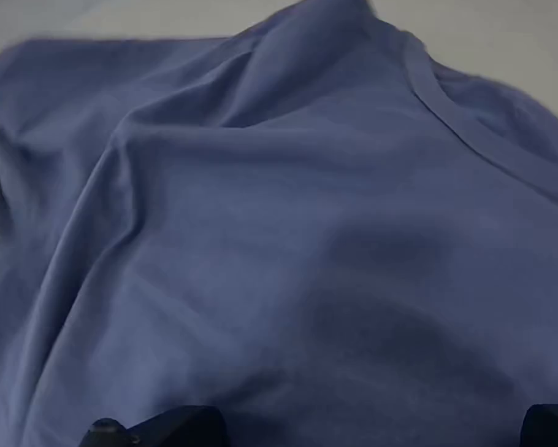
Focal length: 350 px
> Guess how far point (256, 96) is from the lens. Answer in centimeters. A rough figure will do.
20
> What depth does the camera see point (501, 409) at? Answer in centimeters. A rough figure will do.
10
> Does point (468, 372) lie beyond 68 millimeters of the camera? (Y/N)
Y
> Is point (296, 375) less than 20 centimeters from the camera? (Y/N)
Y
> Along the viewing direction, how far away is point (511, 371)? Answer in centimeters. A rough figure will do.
10
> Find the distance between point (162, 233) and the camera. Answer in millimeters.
163
